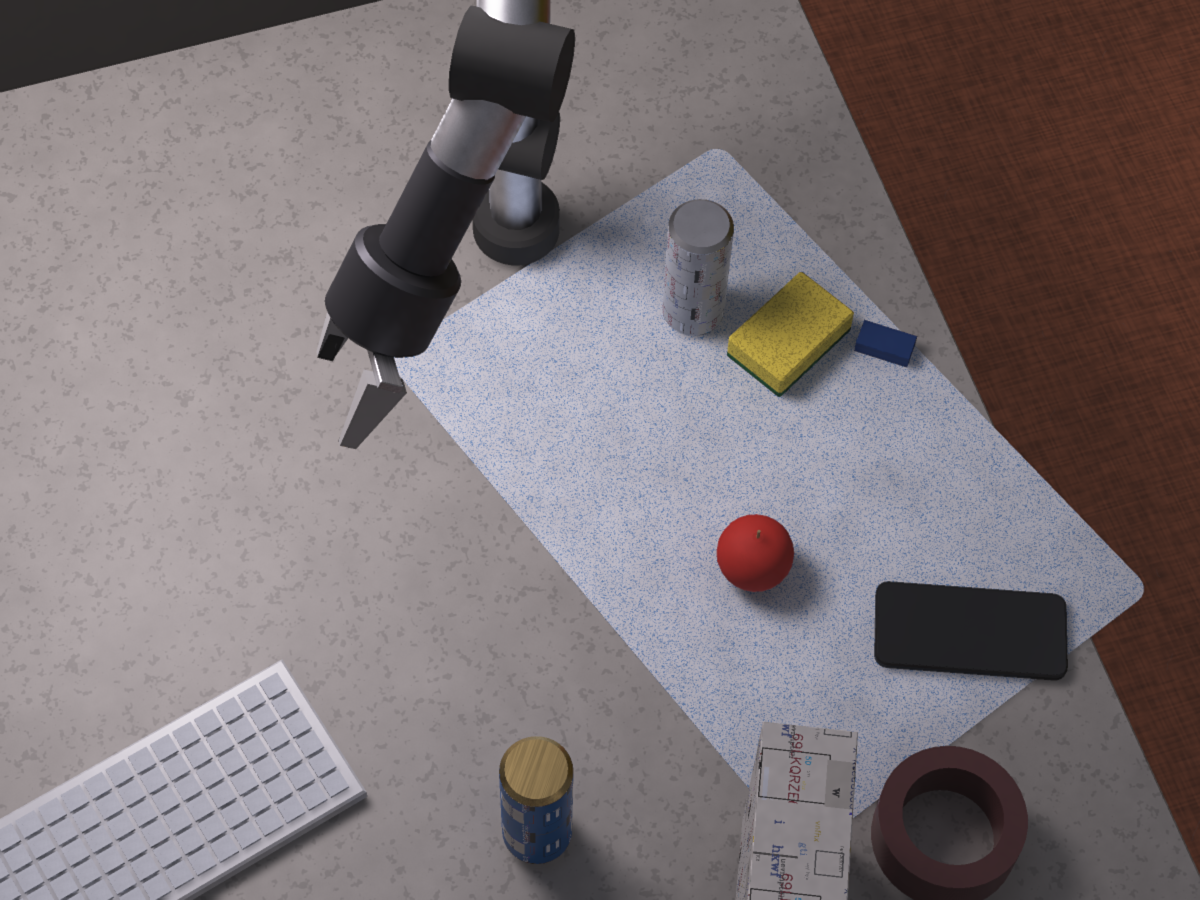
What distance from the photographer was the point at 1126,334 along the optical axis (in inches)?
108.79

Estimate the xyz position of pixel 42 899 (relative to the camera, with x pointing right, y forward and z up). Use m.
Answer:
(-0.412, 1.780, -0.332)

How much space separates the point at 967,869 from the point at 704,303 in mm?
517

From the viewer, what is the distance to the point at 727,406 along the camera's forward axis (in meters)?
2.008

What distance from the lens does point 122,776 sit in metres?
1.827

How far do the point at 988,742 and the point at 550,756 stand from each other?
1.217ft

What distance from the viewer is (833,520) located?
6.427 ft

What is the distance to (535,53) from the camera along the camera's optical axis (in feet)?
4.620

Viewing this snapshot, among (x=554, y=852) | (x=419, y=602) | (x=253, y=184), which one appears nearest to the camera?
(x=554, y=852)

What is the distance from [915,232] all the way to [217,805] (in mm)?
1313

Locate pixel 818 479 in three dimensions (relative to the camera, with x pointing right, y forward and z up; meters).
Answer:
(0.179, 1.977, -0.024)

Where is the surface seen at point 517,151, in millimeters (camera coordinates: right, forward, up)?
(-66, 1940, 240)

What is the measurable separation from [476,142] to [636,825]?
0.620m

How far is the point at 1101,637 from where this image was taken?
8.470ft

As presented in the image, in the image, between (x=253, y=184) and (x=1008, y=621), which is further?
(x=253, y=184)

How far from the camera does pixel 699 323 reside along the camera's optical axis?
2018 millimetres

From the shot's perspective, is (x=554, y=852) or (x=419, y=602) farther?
(x=419, y=602)

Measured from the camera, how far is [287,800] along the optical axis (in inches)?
71.65

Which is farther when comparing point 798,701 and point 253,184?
point 253,184

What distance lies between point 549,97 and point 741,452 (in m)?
0.630

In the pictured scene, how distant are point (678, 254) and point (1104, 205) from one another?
1063mm

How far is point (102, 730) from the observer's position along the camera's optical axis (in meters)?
1.862

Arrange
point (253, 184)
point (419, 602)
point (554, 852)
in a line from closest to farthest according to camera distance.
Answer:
point (554, 852) → point (419, 602) → point (253, 184)
